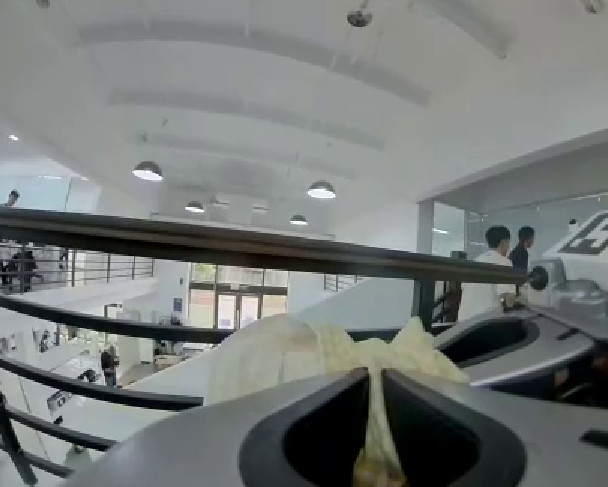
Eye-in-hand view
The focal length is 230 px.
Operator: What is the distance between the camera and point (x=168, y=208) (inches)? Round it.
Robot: About 252 in.
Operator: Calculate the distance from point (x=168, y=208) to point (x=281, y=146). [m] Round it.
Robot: About 3.74 m.
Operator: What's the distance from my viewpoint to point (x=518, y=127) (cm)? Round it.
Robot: About 146 cm.
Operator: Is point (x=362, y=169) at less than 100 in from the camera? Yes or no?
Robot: No.
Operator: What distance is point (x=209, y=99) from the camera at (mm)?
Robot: About 3879 mm.
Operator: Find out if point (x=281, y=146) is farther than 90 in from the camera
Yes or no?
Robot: Yes.
